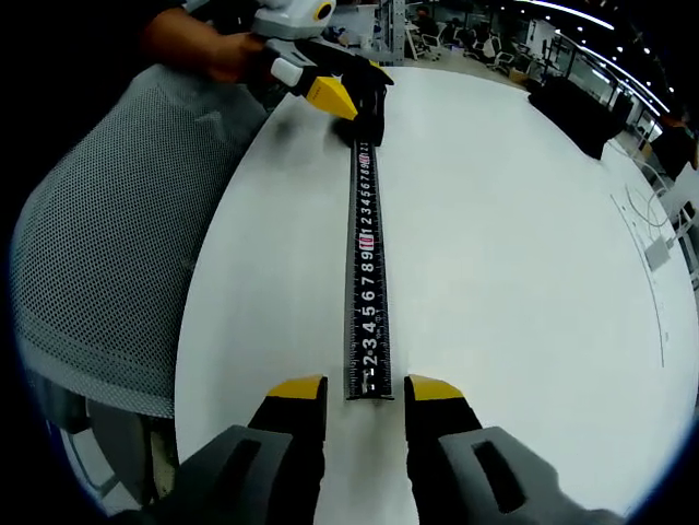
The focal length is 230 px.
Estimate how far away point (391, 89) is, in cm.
32.3
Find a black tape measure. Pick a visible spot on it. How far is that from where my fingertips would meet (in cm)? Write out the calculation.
Where the fingertips would meet: pixel (365, 374), depth ≈ 12.5 cm
Black tape measure: pixel (367, 371), depth ≈ 12.2 cm
Ahead = object depth - fingertip depth = 12.2 - 12.5 = -0.3 cm
Right of the fingertips ≈ 0.1 cm
Down from the fingertips ≈ -0.4 cm
Distance = √(ahead² + right² + down²) = √((-0.3)² + 0.1² + (-0.4)²) = 0.5 cm
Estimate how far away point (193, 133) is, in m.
0.194
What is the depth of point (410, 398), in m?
0.085
